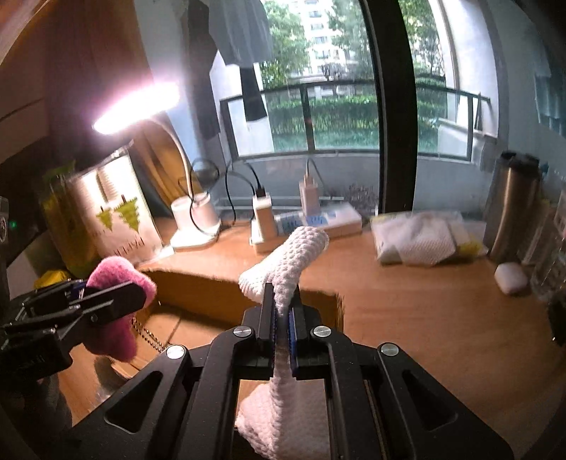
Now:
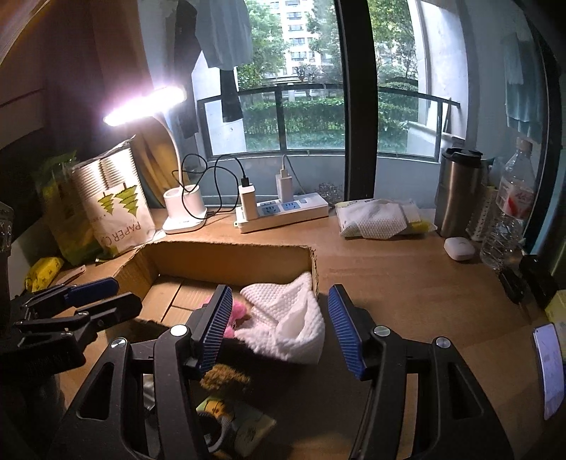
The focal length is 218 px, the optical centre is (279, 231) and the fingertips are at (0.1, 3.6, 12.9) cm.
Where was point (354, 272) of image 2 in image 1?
[391, 313]
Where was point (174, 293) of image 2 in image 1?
[173, 328]
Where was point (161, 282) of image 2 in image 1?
[159, 313]
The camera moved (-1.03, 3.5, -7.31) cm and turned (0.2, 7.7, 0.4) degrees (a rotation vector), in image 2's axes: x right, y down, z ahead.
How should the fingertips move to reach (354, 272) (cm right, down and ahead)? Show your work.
Same point in image 1: (391, 313)
Lens distortion: too large to triangulate
Estimated depth ≈ 30.7 cm
Right of the camera ≈ 11.2 cm
Down from the camera ≈ 6.1 cm
Offset = (right, down, depth) − fingertips = (11.2, 6.1, 30.7) − (0.1, 3.6, 12.9) = (11.1, 2.5, 17.8) cm
Would the fingertips close on that exact spot? no
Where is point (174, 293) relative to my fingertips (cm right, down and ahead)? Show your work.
Same point in image 1: (173, 328)
Lens distortion: too large to triangulate
Estimated depth ≈ 29.1 cm
Right of the camera ≈ -15.8 cm
Down from the camera ≈ 9.4 cm
Offset = (right, down, depth) − fingertips = (-15.8, 9.4, 29.1) − (0.1, 3.6, 12.9) = (-15.9, 5.8, 16.2) cm
Would the fingertips close on that exact spot? no
